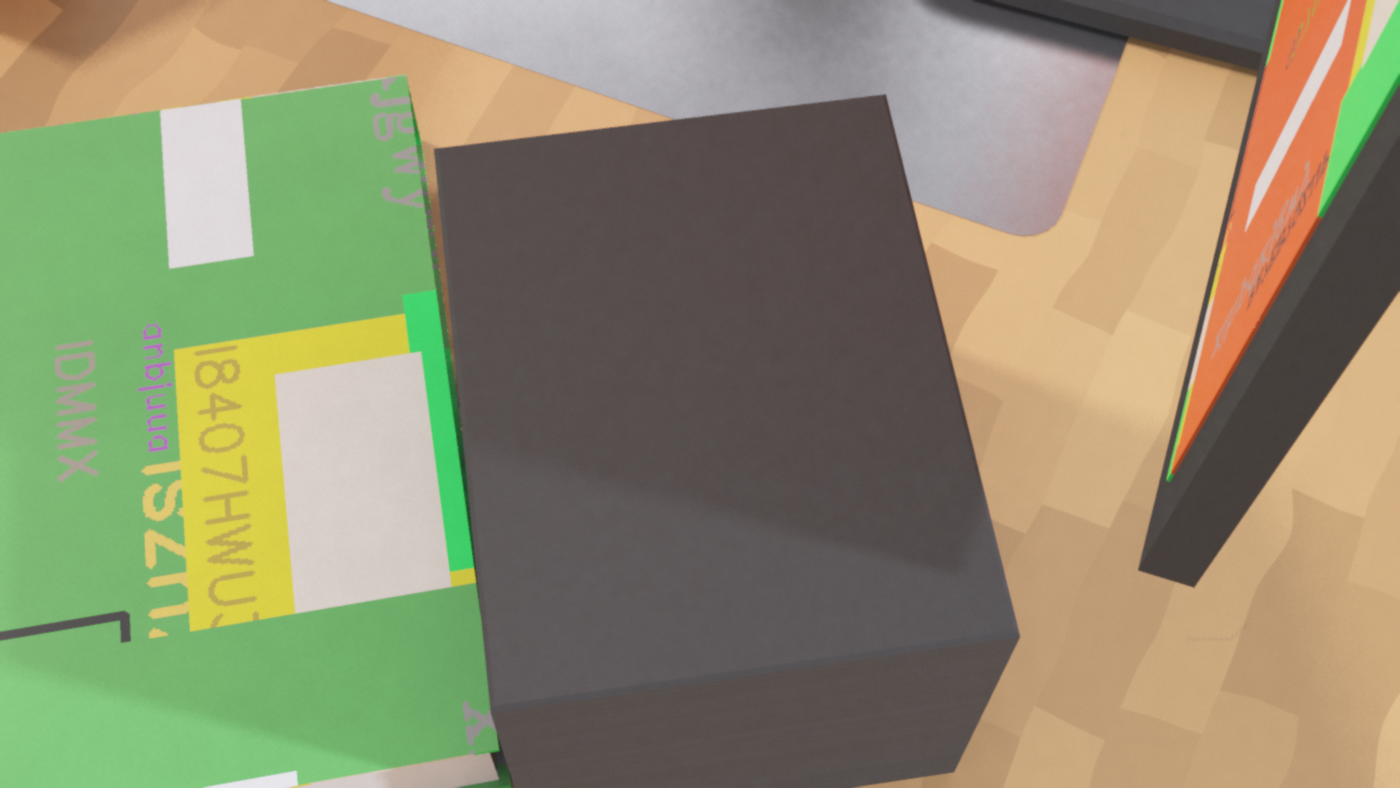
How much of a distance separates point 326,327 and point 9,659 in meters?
0.083

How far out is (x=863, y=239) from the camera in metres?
0.292

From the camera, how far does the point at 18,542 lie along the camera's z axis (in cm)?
32.1

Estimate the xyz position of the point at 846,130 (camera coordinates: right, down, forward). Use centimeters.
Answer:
(2.5, -4.5, 30.3)

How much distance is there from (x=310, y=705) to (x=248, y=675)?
0.013 m

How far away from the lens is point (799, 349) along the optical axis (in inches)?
11.13

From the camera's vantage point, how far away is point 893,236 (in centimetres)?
29.3

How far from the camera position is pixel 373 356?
1.113ft

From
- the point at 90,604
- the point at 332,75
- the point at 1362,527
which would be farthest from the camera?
the point at 332,75

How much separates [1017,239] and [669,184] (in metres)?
0.112

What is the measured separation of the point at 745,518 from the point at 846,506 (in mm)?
16

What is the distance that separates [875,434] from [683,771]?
0.068 metres

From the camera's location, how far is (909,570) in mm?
265

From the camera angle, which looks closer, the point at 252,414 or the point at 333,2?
the point at 252,414

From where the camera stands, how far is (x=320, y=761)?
30.3 cm

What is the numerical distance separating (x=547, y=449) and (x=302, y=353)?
0.085 m

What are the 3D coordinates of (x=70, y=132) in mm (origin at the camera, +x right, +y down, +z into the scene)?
(-129, -54, 363)

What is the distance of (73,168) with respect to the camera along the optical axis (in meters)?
0.359

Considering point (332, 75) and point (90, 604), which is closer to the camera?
point (90, 604)

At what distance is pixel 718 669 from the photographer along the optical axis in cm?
25.8

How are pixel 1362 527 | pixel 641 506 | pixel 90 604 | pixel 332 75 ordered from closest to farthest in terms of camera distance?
pixel 641 506, pixel 90 604, pixel 1362 527, pixel 332 75

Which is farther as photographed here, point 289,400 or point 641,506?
point 289,400

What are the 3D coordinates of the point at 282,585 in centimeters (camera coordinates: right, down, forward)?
(-7.5, 3.4, 31.8)
